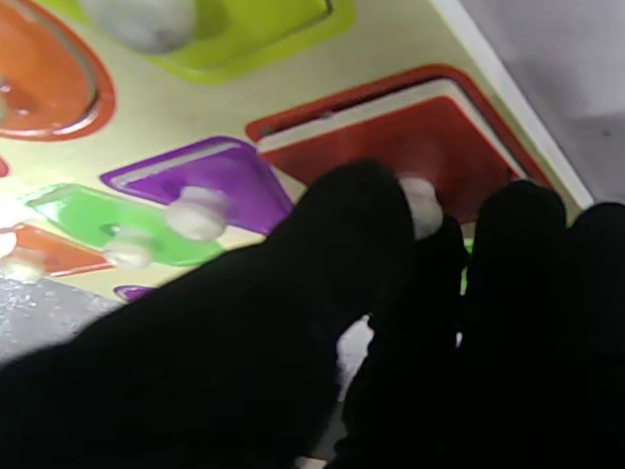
How far into the scene is the surface at <204, 45>, counting from the camera? I need it in centimeters.

roughly 9.3 centimeters

Could you figure out which of the surface at <161, 167> and the surface at <422, 136> is farther away?

the surface at <161, 167>

farther from camera: the surface at <93, 106> or the surface at <265, 80>?

the surface at <93, 106>

The surface at <161, 167> is how far from the surface at <240, 152>? I need it in centimeters.

roughly 2.4 centimeters

How far into the scene is the surface at <240, 152>, counting from the camera? I need it in centimeters.

roughly 12.1 centimeters

